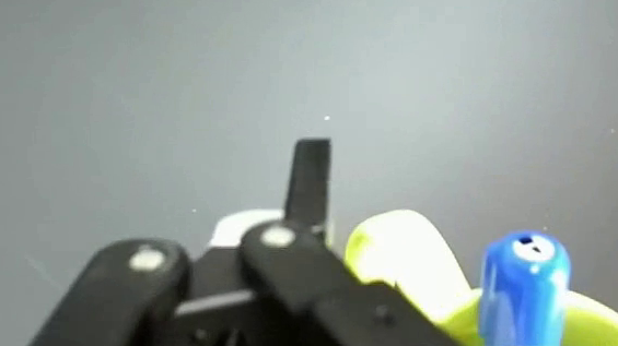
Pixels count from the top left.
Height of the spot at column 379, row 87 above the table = 0.0 centimetres
